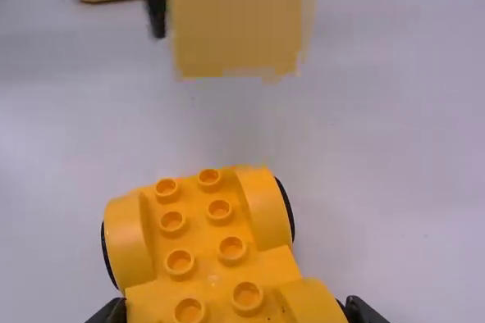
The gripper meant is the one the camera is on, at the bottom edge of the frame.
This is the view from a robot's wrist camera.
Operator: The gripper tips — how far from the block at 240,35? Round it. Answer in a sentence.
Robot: From the end effector fingertips to the block at 240,35 it is 8 centimeters.
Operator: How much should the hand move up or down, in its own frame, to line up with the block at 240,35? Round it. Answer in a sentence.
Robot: For the arm to point straight at the block at 240,35, its up/down shift in gripper coordinates is 7 centimeters up.
